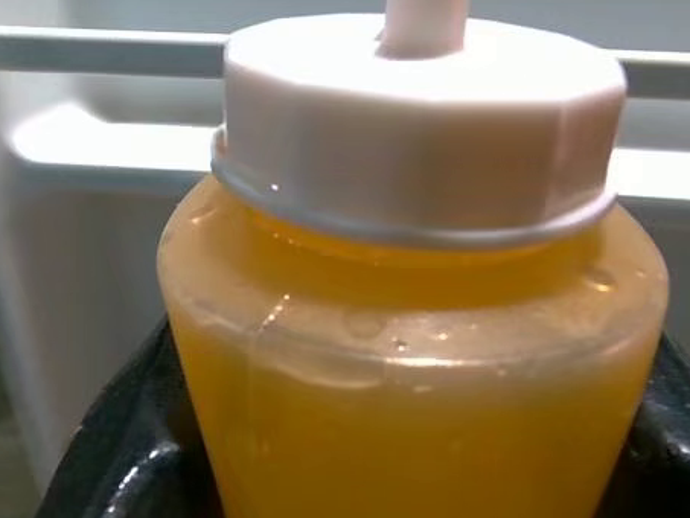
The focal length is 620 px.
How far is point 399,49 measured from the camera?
0.060m

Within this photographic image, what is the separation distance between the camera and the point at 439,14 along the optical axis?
0.193 feet

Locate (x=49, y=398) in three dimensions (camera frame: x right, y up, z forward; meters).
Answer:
(-0.138, -0.065, 0.292)

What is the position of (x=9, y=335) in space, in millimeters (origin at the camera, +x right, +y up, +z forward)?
(-144, -33, 268)

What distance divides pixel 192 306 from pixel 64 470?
0.76 inches

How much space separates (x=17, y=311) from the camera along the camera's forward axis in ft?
0.857

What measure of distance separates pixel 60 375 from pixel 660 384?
0.924 feet

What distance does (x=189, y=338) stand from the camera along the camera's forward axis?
2.39 inches

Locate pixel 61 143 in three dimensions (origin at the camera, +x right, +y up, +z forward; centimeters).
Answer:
(-10.7, 4.3, 23.0)

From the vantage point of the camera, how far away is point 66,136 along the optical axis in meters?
0.233

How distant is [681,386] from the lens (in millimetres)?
64

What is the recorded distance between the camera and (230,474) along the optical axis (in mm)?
59

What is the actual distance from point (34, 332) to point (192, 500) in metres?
0.242

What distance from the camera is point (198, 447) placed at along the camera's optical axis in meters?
0.060

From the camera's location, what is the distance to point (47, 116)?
0.232 metres

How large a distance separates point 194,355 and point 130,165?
0.180m
